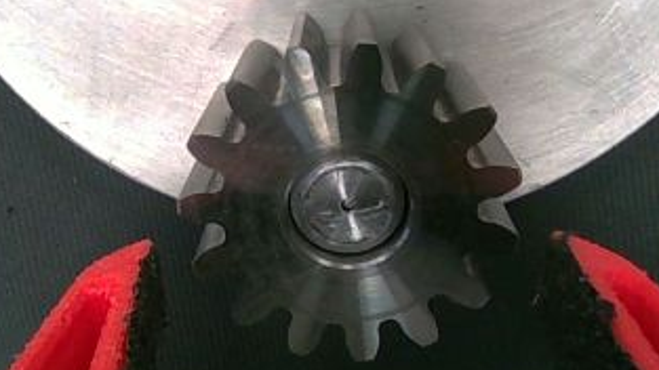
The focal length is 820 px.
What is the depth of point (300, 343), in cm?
10.2
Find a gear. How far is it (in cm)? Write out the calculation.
Pixel: (352, 175)
Edge pixels: (197, 128), (490, 245)
Span in pixels = √((490 - 197)² + (245 - 128)²) = 315 px
Actual span ≈ 3.8 cm
Distance from the camera = focal length · actual span / span in pixels = 820 · 3.8 / 315 = 9.9 cm
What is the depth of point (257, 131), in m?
0.096
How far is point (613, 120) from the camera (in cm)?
12.4
